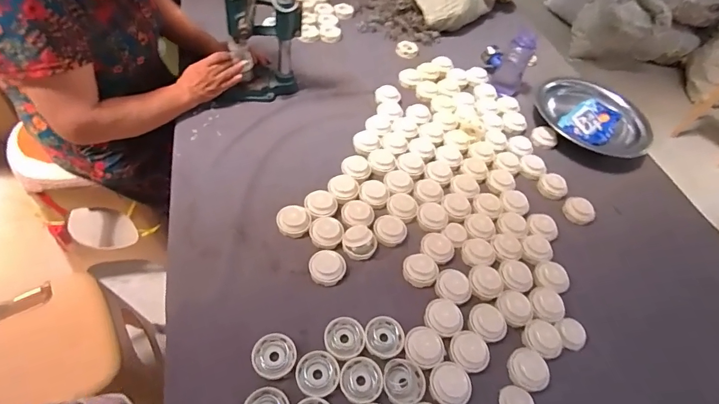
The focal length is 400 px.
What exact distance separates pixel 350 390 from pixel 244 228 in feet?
1.064

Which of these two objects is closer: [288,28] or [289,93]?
[288,28]

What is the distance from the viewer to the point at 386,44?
3.606 ft

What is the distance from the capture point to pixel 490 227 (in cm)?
74.2

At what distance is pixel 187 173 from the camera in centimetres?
75.1

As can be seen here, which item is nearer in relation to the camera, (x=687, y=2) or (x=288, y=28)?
(x=288, y=28)

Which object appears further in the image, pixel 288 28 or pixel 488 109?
pixel 488 109

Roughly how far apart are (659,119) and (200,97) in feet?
7.006

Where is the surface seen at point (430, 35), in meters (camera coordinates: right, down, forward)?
(0.204, -0.476, 1.139)

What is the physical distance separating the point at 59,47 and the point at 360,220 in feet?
1.832

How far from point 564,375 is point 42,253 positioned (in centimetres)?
152.1

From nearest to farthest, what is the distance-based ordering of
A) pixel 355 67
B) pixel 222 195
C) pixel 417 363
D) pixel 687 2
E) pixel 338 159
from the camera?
pixel 417 363 < pixel 222 195 < pixel 338 159 < pixel 355 67 < pixel 687 2

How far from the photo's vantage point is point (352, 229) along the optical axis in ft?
2.324

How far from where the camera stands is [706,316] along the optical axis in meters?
0.720

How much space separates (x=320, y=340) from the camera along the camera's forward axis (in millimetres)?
588

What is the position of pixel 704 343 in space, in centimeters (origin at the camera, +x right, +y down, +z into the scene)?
(59.4, 24.4, 68.9)

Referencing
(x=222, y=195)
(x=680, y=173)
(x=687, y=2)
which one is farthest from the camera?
(x=687, y=2)

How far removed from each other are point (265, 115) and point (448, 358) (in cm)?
61.2

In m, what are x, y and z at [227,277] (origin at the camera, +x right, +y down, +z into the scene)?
(-0.218, 0.125, 0.661)

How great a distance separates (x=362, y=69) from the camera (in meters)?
1.021

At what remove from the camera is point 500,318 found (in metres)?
0.628

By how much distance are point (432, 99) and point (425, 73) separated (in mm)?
98

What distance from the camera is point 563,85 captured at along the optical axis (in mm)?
1015
